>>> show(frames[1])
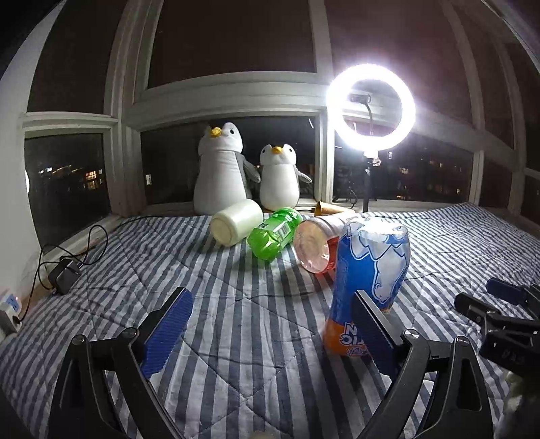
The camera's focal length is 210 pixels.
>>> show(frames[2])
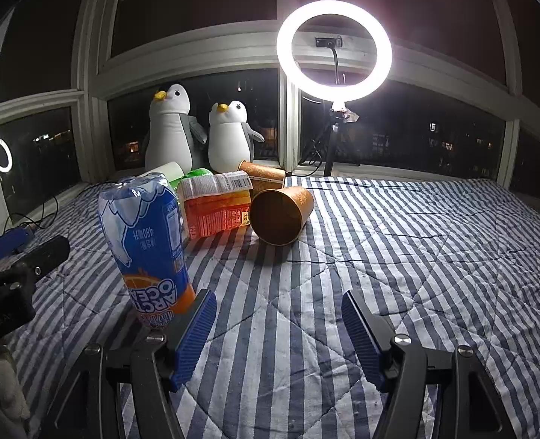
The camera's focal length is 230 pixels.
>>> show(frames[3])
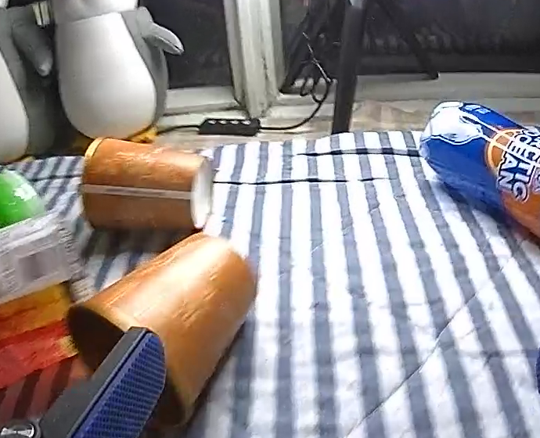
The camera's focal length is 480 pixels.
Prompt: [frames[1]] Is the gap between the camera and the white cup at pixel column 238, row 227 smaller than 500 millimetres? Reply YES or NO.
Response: YES

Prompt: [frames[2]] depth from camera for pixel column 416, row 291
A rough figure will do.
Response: 206 millimetres

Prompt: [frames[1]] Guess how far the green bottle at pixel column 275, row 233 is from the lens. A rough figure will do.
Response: 336 millimetres

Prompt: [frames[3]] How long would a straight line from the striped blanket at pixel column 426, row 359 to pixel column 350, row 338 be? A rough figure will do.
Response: 43 millimetres

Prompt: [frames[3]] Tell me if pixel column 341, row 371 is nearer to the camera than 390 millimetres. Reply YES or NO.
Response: YES

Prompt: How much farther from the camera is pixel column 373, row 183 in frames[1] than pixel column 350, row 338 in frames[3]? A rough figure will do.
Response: 461 millimetres

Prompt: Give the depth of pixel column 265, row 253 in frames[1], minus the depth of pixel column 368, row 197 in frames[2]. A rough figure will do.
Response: -99 millimetres

